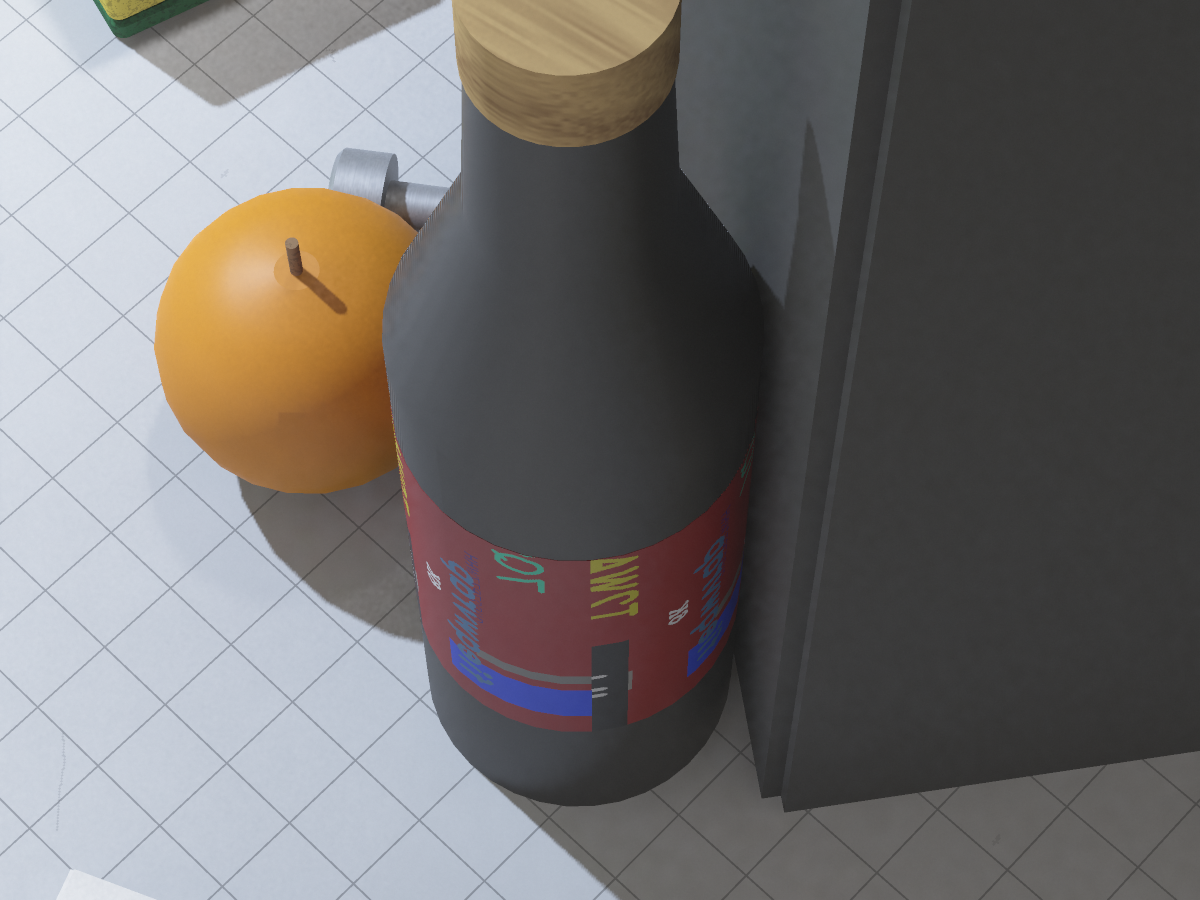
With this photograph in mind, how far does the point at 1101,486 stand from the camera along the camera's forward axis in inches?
18.44

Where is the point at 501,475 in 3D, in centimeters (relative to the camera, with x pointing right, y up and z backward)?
(-1.5, -0.4, -45.9)

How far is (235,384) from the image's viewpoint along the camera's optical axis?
571 millimetres

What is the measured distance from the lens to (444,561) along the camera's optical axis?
0.503m

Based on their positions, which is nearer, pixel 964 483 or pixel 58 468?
pixel 964 483

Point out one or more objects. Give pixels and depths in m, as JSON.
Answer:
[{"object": "bottle", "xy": [574, 409], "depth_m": 0.447}]

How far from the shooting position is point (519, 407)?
17.65 inches

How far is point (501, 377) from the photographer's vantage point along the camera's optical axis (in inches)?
17.55

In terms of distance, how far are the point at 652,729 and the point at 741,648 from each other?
0.034 m

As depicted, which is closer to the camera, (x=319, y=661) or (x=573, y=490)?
(x=573, y=490)

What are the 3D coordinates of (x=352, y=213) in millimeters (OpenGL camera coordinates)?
(-48, 46, -583)

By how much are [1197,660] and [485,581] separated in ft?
0.445

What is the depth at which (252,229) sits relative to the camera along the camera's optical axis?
57.9cm

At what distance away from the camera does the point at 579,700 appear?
1.752 ft

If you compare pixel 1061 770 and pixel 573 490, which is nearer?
pixel 573 490

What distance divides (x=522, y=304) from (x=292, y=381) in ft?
0.467

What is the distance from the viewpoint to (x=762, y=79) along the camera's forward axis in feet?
1.453

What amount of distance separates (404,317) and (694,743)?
0.490ft
